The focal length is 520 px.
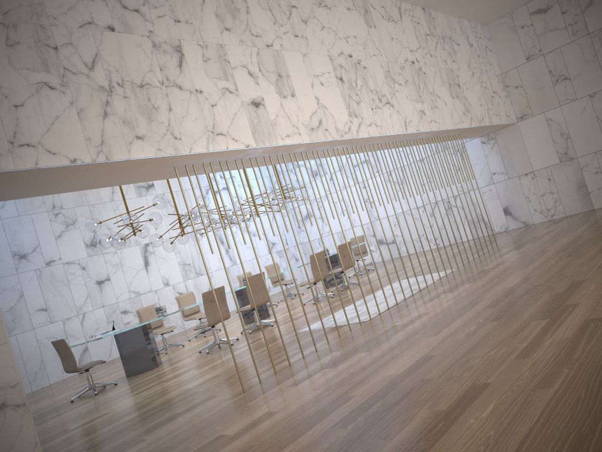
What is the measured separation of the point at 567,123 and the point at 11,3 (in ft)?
37.6

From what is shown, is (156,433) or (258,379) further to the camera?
(258,379)

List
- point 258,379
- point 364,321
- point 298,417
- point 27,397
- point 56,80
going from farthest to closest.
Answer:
point 27,397, point 364,321, point 258,379, point 56,80, point 298,417

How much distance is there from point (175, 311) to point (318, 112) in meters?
4.20

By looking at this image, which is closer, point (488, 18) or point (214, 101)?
point (214, 101)

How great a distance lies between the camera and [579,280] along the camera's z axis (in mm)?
5668

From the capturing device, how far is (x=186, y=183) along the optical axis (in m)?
15.1

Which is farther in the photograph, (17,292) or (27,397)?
(17,292)

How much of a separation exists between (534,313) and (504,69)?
30.9ft

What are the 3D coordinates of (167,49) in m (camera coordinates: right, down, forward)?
(-1.38, -1.82, 5.40)

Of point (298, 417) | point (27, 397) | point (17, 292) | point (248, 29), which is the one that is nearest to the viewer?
point (298, 417)

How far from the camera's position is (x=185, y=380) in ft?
23.0

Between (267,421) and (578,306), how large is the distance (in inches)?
115

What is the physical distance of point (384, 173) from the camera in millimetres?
15337

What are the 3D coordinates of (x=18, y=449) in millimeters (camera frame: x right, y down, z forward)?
(-1940, 1533, 3581)

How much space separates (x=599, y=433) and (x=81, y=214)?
483 inches

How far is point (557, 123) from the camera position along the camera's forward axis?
477 inches

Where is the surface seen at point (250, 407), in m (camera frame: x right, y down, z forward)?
(-0.47, 1.66, 4.78)

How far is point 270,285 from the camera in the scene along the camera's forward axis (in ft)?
54.2

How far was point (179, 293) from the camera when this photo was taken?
14.1 m

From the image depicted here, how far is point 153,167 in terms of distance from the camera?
17.7ft

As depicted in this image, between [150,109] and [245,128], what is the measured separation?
1.20m

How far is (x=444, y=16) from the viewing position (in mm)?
11000
